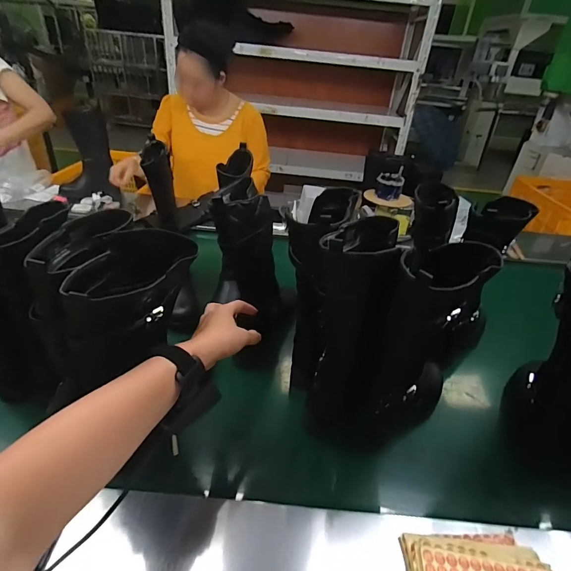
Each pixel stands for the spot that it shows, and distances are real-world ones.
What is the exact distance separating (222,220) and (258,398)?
41.0cm

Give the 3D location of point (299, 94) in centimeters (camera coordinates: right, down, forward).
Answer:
(9.3, -126.4, 236.5)

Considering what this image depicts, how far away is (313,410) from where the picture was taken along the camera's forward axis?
1.964ft

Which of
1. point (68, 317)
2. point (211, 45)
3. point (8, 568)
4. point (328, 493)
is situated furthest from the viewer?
point (211, 45)

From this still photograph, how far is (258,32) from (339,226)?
2.299 metres

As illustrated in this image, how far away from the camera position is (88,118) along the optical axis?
1.232m

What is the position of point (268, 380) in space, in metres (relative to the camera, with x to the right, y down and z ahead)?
(-0.036, 0.204, 0.768)

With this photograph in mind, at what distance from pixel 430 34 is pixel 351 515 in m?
2.213

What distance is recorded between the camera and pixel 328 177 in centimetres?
241.7

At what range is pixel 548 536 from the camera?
0.787m

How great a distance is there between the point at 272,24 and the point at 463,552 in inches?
103.52

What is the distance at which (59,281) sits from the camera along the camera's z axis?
346 mm

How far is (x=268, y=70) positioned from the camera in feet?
7.272

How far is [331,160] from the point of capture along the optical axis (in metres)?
2.369

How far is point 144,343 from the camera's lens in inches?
16.58

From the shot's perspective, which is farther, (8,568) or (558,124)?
(558,124)

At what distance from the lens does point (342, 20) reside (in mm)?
2257

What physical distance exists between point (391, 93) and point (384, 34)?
1.185ft

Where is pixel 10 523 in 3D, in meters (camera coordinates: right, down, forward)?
(-0.179, 0.155, 0.233)

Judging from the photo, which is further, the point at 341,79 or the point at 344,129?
the point at 344,129

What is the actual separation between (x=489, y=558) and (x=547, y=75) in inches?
92.47

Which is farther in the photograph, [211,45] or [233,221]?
[211,45]

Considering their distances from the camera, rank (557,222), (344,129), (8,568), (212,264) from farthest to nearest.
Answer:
(344,129), (557,222), (212,264), (8,568)
